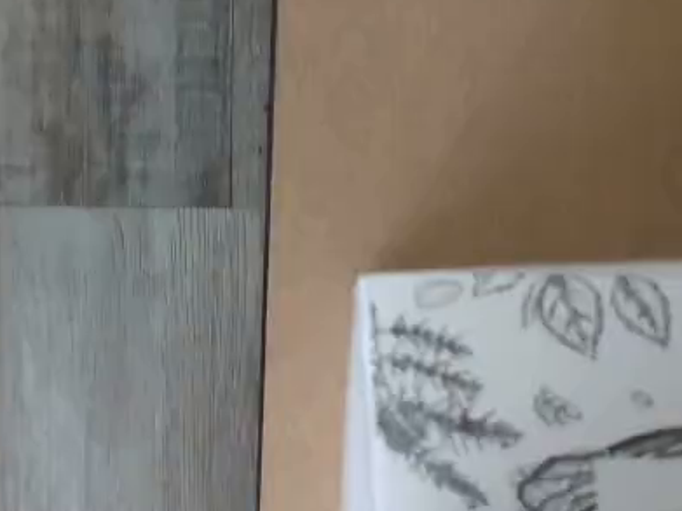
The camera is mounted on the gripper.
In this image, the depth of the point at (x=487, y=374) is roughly 11.8 cm.
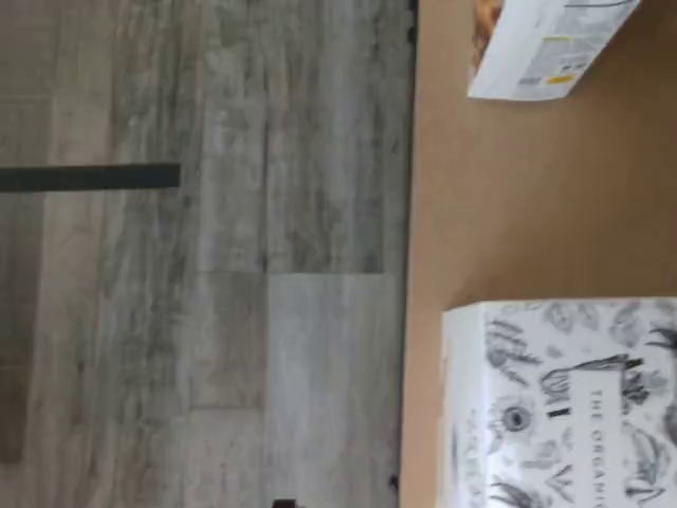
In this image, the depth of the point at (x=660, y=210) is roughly 37.5 cm.
